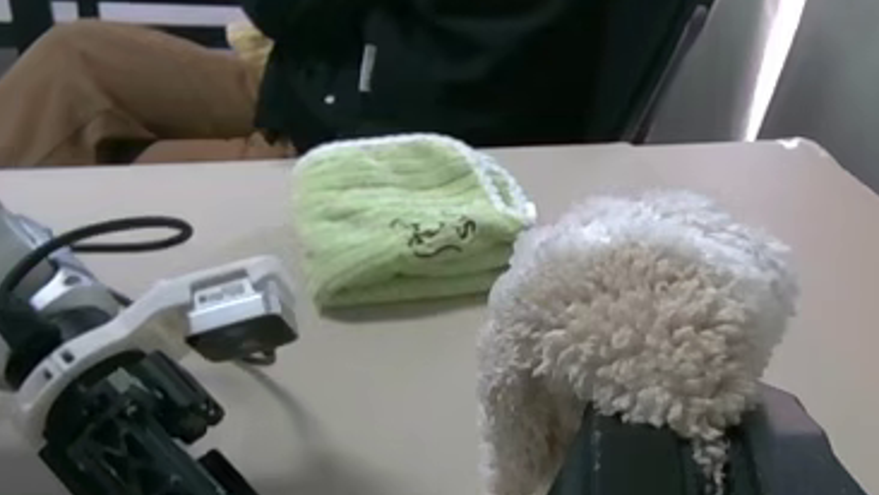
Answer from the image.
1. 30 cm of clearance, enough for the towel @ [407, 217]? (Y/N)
Y
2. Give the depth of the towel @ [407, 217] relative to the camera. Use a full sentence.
The towel @ [407, 217] has a depth from the camera of 0.57 m.
